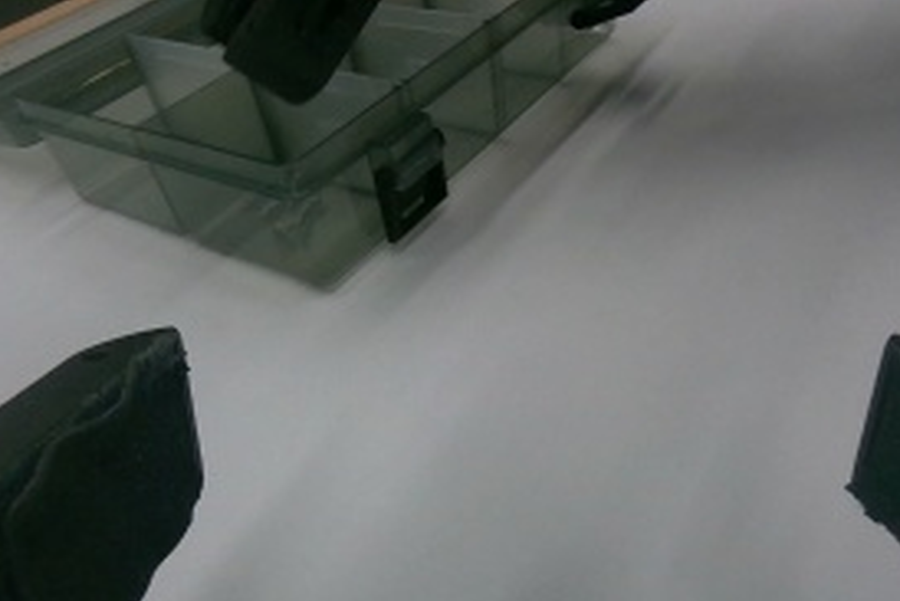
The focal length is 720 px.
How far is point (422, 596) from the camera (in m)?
0.14
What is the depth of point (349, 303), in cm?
20.8
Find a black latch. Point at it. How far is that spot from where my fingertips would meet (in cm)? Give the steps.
Where the fingertips would meet: pixel (507, 360), depth: about 10.8 cm
Black latch: pixel (405, 159), depth: about 20.2 cm
Forward = object depth - fingertip depth = 20.2 - 10.8 = 9.4 cm
Right of the fingertips: about -2.5 cm
Down from the fingertips: about -6.1 cm
Straight-line distance = sqrt(forward^2 + right^2 + down^2) = sqrt(9.4^2 + (-2.5)^2 + (-6.1)^2) = 11.5 cm
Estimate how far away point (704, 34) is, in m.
0.31
